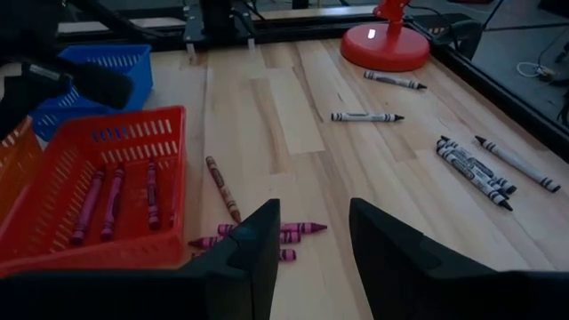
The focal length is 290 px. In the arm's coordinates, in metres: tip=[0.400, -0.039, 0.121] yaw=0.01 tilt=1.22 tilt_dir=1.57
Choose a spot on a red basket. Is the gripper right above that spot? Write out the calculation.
Red basket: at (98, 192)
Going straight down, the gripper lands: below the image
Gap right in the image ≈ -0.191 m
Gap up in the image ≈ 0.117 m
Image right, in the arm's axes = (cos(yaw), sin(yaw)) = (cos(0.01), sin(0.01)) = (1.000, 0.010)
Image up, in the arm's axes = (-sin(yaw), cos(yaw)) = (-0.010, 1.000)
Move = gap right * image right + gap up * image up = -0.191 * (1.000, 0.010) + 0.117 * (-0.010, 1.000) = (-0.192, 0.115) m
Target = tip + move = (0.400, -0.039) + (-0.192, 0.115) = (0.208, 0.076) m
Length of the move = sqrt((-0.192)^2 + 0.115^2) = 0.224 m
Lined up (within 0.02 m)? 0.224 >= 0.02, so no
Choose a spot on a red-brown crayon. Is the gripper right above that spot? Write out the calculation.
Red-brown crayon: at (222, 188)
Going straight down, the gripper lands: below the image
Gap right in the image ≈ -0.073 m
Gap up in the image ≈ 0.125 m
Image right, in the arm's axes = (cos(yaw), sin(yaw)) = (cos(0.01), sin(0.01)) = (1.000, 0.010)
Image up, in the arm's axes = (-sin(yaw), cos(yaw)) = (-0.010, 1.000)
Move = gap right * image right + gap up * image up = -0.073 * (1.000, 0.010) + 0.125 * (-0.010, 1.000) = (-0.074, 0.124) m
Target = tip + move = (0.400, -0.039) + (-0.074, 0.124) = (0.326, 0.085) m
Length of the move = sqrt((-0.074)^2 + 0.124^2) = 0.144 m
Lined up (within 0.02 m)? 0.144 >= 0.02, so no
